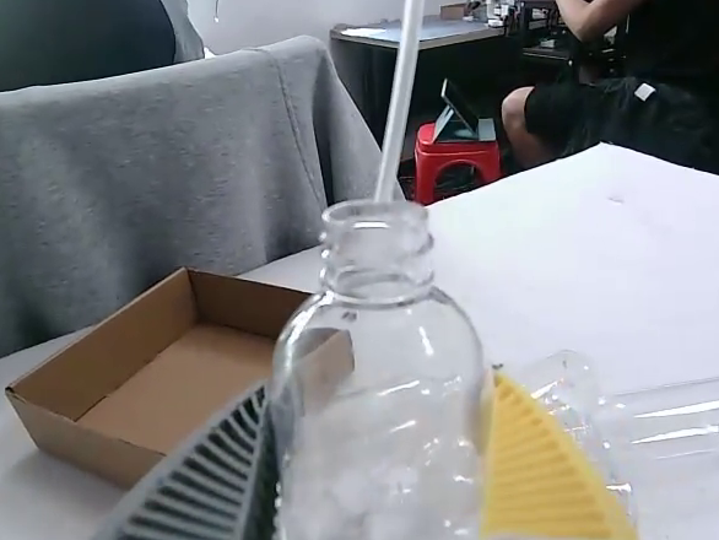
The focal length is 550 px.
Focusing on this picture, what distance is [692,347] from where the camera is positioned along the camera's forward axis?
375 mm

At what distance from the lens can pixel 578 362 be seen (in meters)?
0.38

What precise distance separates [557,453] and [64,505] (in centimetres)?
32.7

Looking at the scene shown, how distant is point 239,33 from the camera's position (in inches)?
79.06

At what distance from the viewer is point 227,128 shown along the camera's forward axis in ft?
1.57

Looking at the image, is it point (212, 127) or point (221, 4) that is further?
point (221, 4)

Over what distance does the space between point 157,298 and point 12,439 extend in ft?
0.45

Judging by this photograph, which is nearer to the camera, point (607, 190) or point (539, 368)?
point (539, 368)

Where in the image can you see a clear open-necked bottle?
(379, 382)

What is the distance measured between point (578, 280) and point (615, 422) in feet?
0.49

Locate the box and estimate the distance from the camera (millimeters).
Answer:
(166, 382), 421 millimeters

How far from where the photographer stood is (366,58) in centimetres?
209.2

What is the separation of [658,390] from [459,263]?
0.662ft

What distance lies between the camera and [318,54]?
1.600 ft

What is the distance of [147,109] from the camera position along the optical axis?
445 millimetres

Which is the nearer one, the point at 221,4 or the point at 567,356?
the point at 567,356

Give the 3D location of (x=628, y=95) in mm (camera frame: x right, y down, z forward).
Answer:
(509, -330, 1051)

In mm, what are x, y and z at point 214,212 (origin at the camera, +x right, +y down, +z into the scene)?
(-133, -52, 508)

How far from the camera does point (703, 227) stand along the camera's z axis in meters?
0.51
